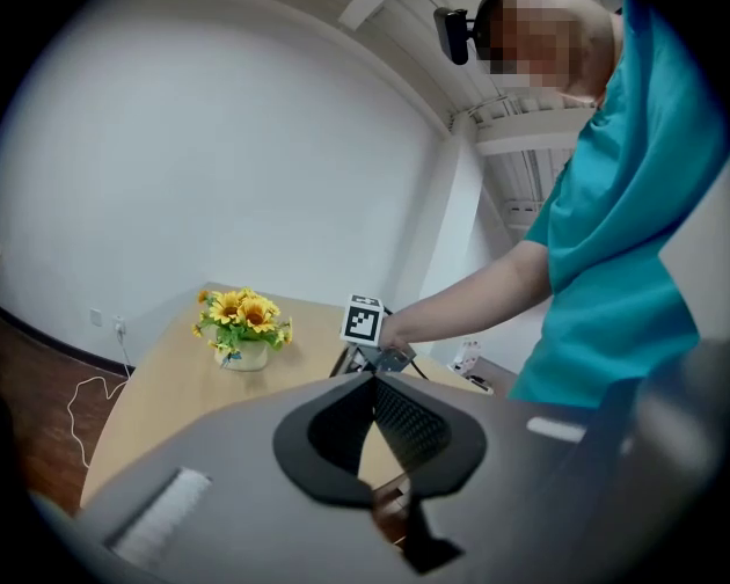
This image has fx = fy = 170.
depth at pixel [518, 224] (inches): 89.6
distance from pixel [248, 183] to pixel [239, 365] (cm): 87.5
